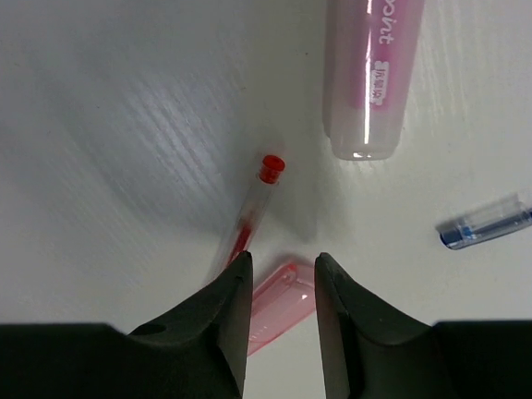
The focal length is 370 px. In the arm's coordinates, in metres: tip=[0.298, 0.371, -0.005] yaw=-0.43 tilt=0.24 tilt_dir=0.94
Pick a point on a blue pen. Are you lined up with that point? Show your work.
Blue pen: at (488, 223)
Going straight down, the gripper lands at: (282, 240)
Offset right in the picture ~ 0.090 m
Offset up in the picture ~ 0.005 m
Picture right, in the arm's axes = (cos(yaw), sin(yaw)) = (cos(-0.43), sin(-0.43)) = (0.909, -0.417)
Picture up, in the arm's axes = (-sin(yaw), cos(yaw)) = (0.417, 0.909)
Move = offset right * picture right + offset up * picture up = 0.090 * (0.909, -0.417) + 0.005 * (0.417, 0.909) = (0.084, -0.033) m
Goal = tip + move = (0.298, 0.371) + (0.084, -0.033) = (0.382, 0.338) m
Distance to move = sqrt(0.084**2 + (-0.033)**2) = 0.090 m
Lined up (within 0.02 m)? 0.090 >= 0.02, so no
